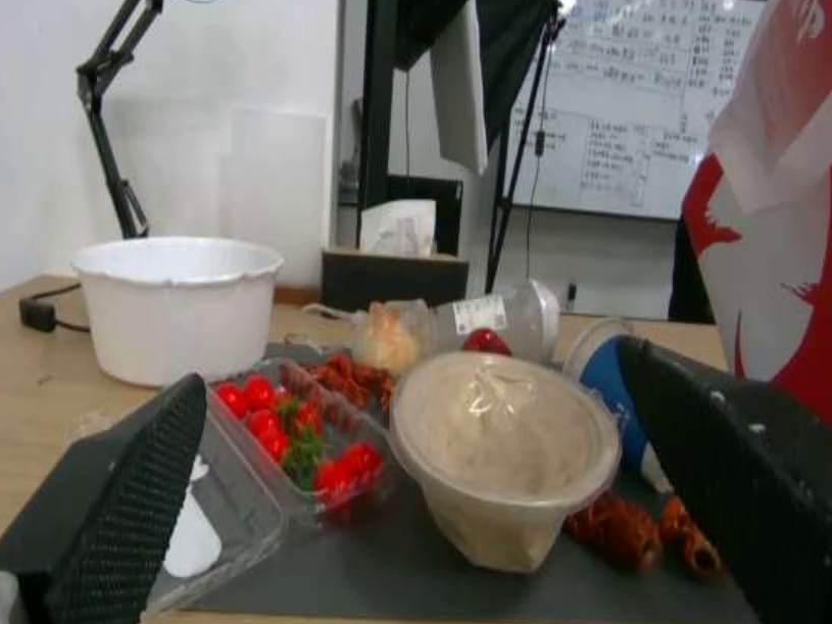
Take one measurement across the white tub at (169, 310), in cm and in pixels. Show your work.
Real size ≈ 18.0 cm
Edge pixels: (89, 319), (272, 299)
Size in pixels = √((272 - 89)² + (319 - 299)²) = 184 px
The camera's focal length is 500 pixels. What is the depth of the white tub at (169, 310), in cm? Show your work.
Distance = focal length · real size / size in pixels = 500 · 18.0 / 184 = 48.9 cm
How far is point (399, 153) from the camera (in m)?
2.746
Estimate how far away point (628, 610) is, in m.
0.288
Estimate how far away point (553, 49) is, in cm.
250.5
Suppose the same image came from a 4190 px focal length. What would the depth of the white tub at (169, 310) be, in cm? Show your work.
Distance = focal length · real size / size in pixels = 4190 · 18.0 / 184 = 409.9 cm
